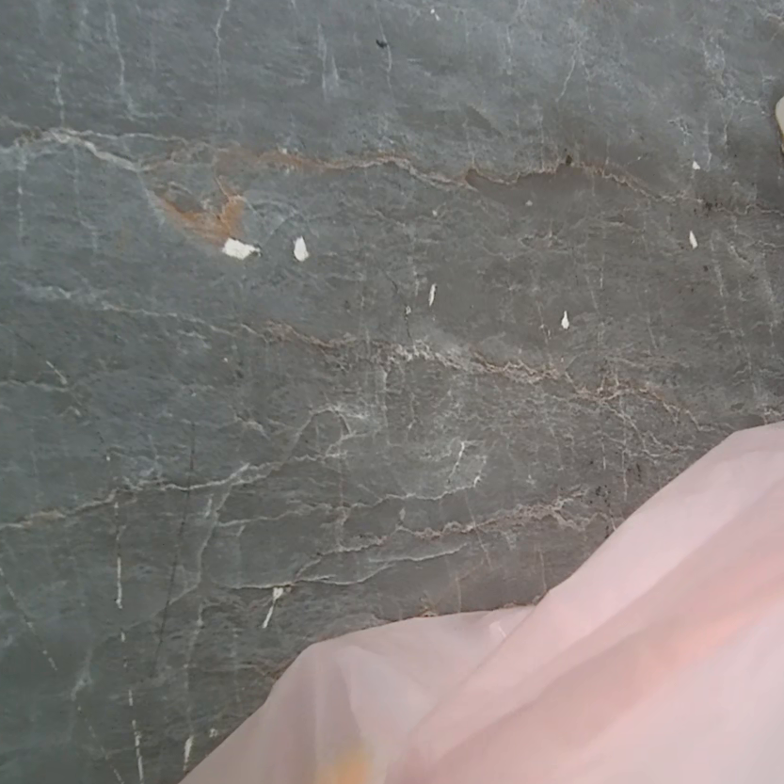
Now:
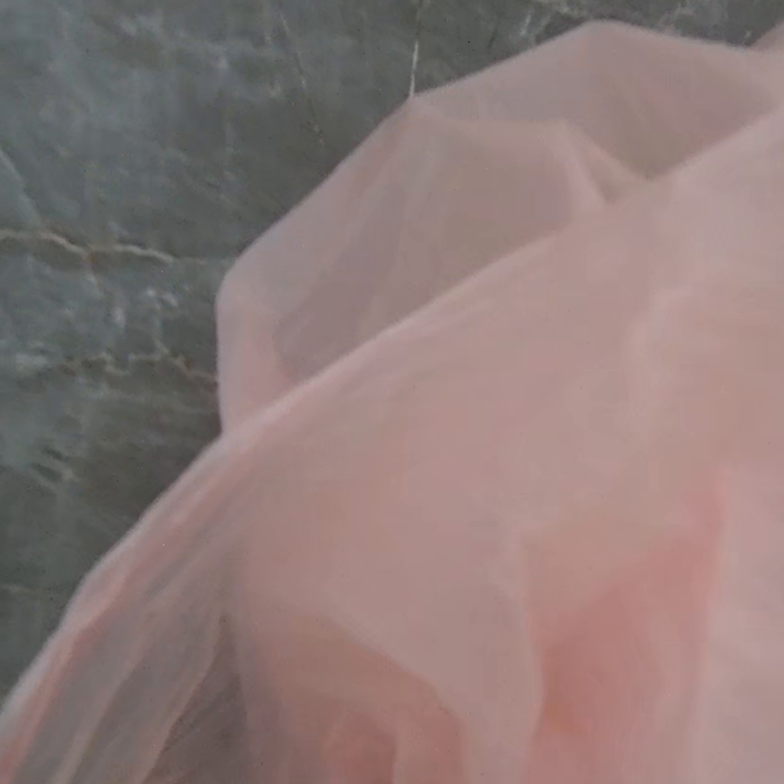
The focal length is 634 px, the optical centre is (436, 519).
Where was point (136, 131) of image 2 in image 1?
out of view
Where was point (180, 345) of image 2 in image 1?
out of view
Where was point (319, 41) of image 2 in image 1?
[38, 593]
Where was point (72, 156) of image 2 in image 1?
out of view
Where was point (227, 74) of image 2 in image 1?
out of view
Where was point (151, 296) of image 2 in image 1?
out of view
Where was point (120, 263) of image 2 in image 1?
out of view
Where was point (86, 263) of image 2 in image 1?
out of view
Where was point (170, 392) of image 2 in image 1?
out of view
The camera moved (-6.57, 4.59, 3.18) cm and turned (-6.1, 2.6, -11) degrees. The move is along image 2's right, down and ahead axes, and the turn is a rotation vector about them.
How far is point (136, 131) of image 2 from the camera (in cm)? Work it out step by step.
Match in image 1: out of view, so can't triangulate
Depth by eye ≈ 7.8 cm
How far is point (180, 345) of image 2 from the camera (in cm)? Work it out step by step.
Match in image 1: out of view, so can't triangulate
Depth by eye ≈ 8.0 cm
